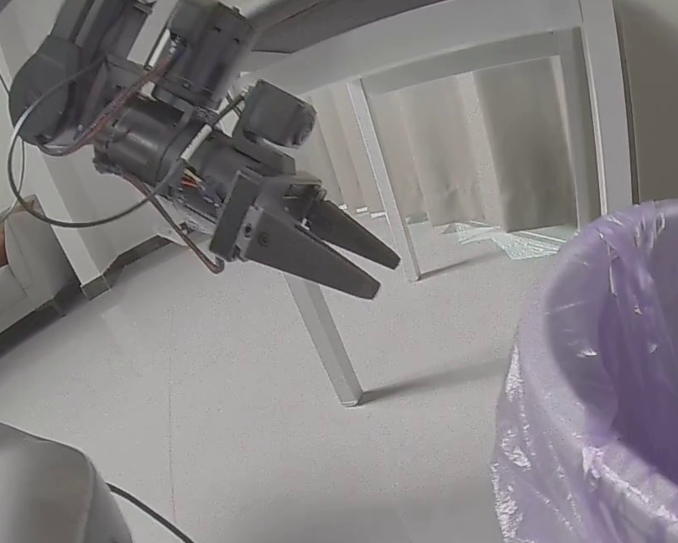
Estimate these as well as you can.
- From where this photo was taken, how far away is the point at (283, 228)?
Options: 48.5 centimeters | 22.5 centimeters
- 22.5 centimeters
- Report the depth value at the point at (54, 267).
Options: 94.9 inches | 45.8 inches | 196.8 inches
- 94.9 inches
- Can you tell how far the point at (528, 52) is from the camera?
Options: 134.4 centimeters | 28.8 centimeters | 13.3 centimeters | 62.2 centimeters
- 62.2 centimeters
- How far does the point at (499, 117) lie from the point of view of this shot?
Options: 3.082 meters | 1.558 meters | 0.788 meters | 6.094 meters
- 0.788 meters
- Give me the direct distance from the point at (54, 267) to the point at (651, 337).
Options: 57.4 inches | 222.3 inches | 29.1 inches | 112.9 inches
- 112.9 inches
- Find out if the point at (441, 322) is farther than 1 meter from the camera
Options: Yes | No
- No
